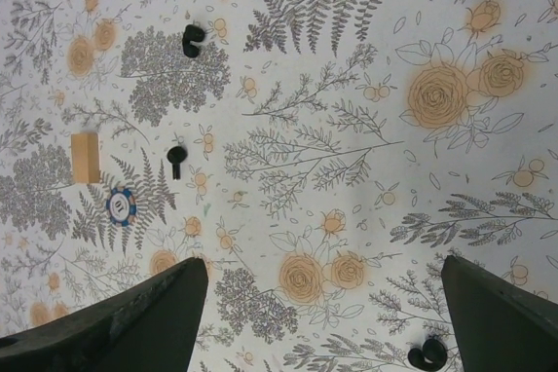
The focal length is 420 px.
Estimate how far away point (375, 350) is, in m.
0.32
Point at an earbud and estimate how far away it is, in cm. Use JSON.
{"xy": [434, 354], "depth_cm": 29.5}
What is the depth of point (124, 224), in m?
0.42
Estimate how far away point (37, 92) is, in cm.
46.2
